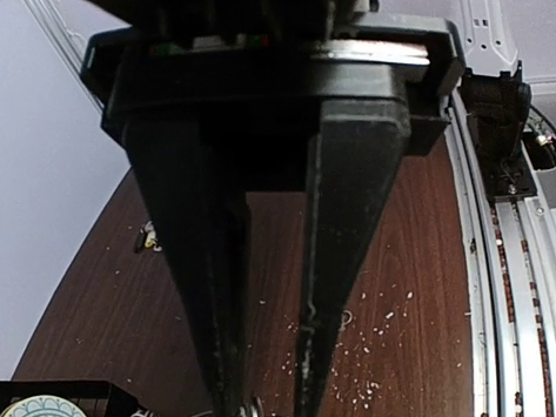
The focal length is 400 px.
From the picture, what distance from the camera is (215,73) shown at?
87 mm

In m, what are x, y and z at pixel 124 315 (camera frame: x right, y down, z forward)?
(-0.233, 0.159, 0.550)

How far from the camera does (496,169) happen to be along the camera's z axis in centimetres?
48.3

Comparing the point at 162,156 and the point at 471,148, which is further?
the point at 471,148

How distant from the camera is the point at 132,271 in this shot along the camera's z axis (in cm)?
61.8

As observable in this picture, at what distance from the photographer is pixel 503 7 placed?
347mm

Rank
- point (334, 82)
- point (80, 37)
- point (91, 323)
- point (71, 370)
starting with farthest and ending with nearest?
point (80, 37) > point (91, 323) > point (71, 370) > point (334, 82)

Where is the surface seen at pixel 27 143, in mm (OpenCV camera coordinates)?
(-486, -137, 662)

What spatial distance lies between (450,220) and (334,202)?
0.43m

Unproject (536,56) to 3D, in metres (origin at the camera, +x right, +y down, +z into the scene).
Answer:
(0.464, -0.282, 0.578)

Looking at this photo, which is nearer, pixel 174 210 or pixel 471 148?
pixel 174 210

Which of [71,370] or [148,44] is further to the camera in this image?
[71,370]

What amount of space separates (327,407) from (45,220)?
627 millimetres

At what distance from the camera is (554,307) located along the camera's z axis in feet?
1.08

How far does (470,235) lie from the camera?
0.44m

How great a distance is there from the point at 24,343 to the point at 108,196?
0.39m

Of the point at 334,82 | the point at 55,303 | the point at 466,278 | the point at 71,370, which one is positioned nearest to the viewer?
the point at 334,82

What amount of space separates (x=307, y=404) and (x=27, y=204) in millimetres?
739

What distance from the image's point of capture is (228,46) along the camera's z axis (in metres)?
0.09

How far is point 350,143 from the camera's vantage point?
8.2 centimetres

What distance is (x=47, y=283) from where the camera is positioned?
66.2 cm

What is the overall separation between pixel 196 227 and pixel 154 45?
47mm

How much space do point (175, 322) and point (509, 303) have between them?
41.2 cm
